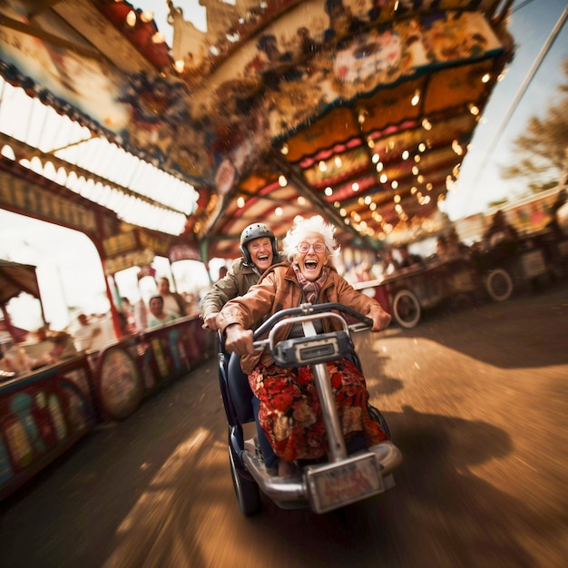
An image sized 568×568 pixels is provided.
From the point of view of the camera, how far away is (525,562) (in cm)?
111

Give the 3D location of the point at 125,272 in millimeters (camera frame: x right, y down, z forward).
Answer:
(-2786, -200, 6008)

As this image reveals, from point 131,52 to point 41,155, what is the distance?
1660mm

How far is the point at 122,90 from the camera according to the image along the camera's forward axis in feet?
12.7

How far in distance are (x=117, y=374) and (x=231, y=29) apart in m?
4.28

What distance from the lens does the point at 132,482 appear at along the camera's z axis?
2.50 m

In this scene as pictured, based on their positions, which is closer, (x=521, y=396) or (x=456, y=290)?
(x=521, y=396)

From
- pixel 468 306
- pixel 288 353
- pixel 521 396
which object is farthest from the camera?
pixel 468 306

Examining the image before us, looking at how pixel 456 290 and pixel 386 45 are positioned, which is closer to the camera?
pixel 386 45

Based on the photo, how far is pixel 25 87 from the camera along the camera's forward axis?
326cm

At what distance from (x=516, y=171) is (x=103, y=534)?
5.95 meters

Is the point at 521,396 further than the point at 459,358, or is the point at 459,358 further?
the point at 459,358

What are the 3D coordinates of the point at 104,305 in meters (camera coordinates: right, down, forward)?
(-2.84, 0.34, 5.41)

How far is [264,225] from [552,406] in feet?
7.22

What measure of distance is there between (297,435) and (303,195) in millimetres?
6102

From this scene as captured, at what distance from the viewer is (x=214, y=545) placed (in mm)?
1568

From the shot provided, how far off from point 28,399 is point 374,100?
5199 mm

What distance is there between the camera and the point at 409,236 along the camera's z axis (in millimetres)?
12359

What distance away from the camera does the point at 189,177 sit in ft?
19.4

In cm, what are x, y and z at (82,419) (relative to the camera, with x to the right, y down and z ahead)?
(-222, 149, 375)

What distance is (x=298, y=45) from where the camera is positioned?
406 centimetres

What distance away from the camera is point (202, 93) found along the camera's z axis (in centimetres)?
438

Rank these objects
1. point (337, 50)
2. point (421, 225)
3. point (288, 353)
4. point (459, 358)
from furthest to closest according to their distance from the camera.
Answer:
point (421, 225) > point (337, 50) > point (459, 358) > point (288, 353)
